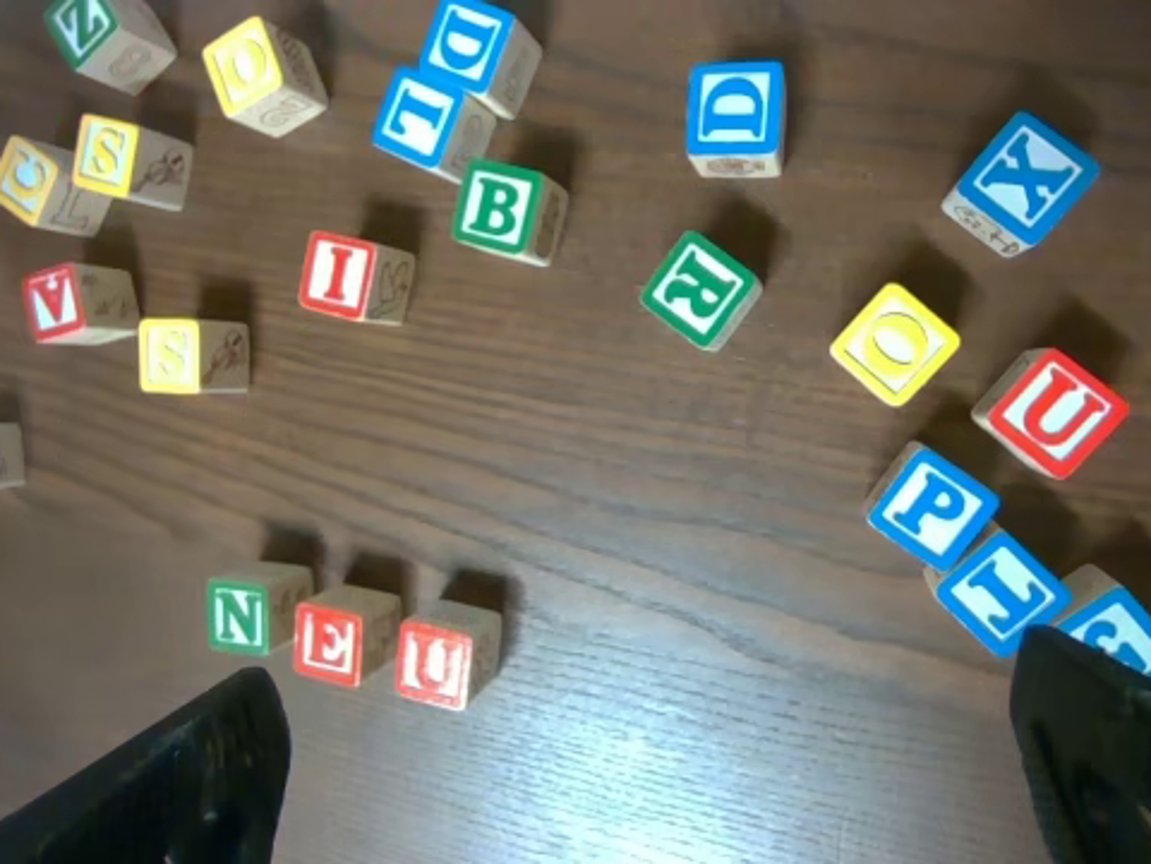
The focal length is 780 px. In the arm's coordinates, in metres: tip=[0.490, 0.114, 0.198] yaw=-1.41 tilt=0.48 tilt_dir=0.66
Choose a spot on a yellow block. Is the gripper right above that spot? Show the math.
Yellow block: at (895, 346)
Spot straight below the gripper: (758, 516)
Error right in the image ≈ 0.045 m
Error up in the image ≈ 0.060 m
Image right, in the arm's axes = (cos(yaw), sin(yaw)) = (cos(-1.41), sin(-1.41)) = (0.160, -0.987)
Image up, in the arm's axes = (-sin(yaw), cos(yaw)) = (0.987, 0.160)
Move = error right × image right + error up × image up = 0.045 × (0.160, -0.987) + 0.060 × (0.987, 0.160) = (0.066, -0.035) m
Goal = tip + move = (0.490, 0.114) + (0.066, -0.035) = (0.556, 0.079) m
Distance to move = √(0.066² + (-0.035)²) = 0.075 m
Lined up (within 0.02 m)? 0.075 ≥ 0.02, so no
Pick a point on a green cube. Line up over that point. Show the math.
Green cube: at (703, 291)
Spot straight below the gripper: (758, 516)
Error right in the image ≈ -0.016 m
Error up in the image ≈ 0.079 m
Image right, in the arm's axes = (cos(yaw), sin(yaw)) = (cos(-1.41), sin(-1.41)) = (0.160, -0.987)
Image up, in the arm's axes = (-sin(yaw), cos(yaw)) = (0.987, 0.160)
Move = error right × image right + error up × image up = -0.016 × (0.160, -0.987) + 0.079 × (0.987, 0.160) = (0.075, 0.028) m
Goal = tip + move = (0.490, 0.114) + (0.075, 0.028) = (0.565, 0.142) m
Distance to move = √(0.075² + 0.028²) = 0.080 m
Lined up before moving (within 0.02 m)? 0.080 ≥ 0.02, so no
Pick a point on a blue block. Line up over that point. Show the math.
Blue block: at (1001, 591)
Spot straight below the gripper: (758, 516)
Error right in the image ≈ 0.078 m
Error up in the image ≈ -0.018 m
Image right, in the arm's axes = (cos(yaw), sin(yaw)) = (cos(-1.41), sin(-1.41)) = (0.160, -0.987)
Image up, in the arm's axes = (-sin(yaw), cos(yaw)) = (0.987, 0.160)
Move = error right × image right + error up × image up = 0.078 × (0.160, -0.987) + (-0.018) × (0.987, 0.160) = (-0.005, -0.080) m
Goal = tip + move = (0.490, 0.114) + (-0.005, -0.080) = (0.485, 0.034) m
Distance to move = √((-0.005)² + (-0.080)²) = 0.080 m
Lined up before moving (within 0.02 m)? 0.080 ≥ 0.02, so no
